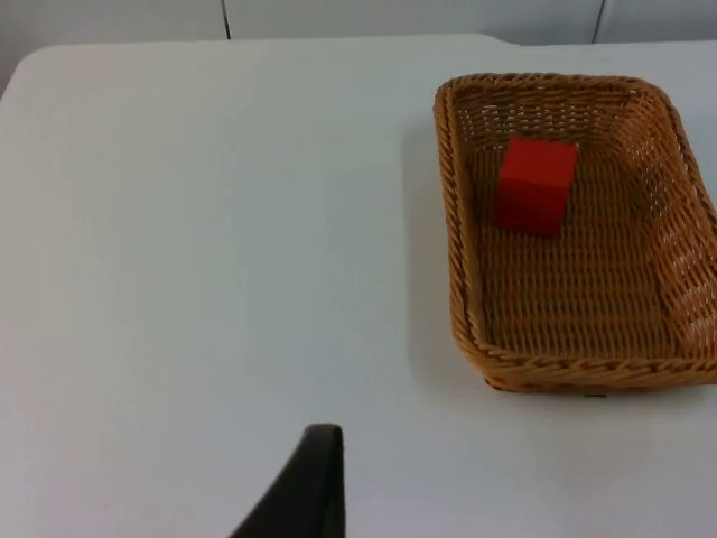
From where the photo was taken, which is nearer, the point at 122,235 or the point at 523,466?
the point at 523,466

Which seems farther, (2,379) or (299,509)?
(2,379)

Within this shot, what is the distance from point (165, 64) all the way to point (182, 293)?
0.307 meters

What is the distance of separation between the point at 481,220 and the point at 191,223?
231 mm

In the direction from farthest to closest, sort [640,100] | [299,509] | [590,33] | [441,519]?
[590,33] → [640,100] → [441,519] → [299,509]

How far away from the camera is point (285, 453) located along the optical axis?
1.390 feet

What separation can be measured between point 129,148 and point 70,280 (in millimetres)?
155

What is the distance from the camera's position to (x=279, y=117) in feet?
2.116

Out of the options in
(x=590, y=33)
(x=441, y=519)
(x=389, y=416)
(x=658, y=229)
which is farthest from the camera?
(x=590, y=33)

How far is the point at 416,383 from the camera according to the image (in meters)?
0.457

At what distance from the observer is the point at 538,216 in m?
0.508

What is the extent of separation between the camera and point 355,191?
57.9cm

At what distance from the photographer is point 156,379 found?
457mm

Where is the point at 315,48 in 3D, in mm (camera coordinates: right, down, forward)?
(-50, -243, 721)

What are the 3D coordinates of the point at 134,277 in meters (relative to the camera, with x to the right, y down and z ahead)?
(-0.170, -0.003, 0.514)

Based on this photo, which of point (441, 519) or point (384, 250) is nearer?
point (441, 519)

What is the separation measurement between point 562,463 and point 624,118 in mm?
308

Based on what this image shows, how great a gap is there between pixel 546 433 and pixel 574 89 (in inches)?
11.58

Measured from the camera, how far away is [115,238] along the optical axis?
1.772 ft

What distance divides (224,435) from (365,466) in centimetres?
9.1

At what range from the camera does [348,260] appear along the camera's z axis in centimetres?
52.7

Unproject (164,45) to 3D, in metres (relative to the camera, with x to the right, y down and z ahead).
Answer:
(-0.207, -0.246, 0.721)

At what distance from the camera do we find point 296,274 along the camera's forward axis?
518 millimetres
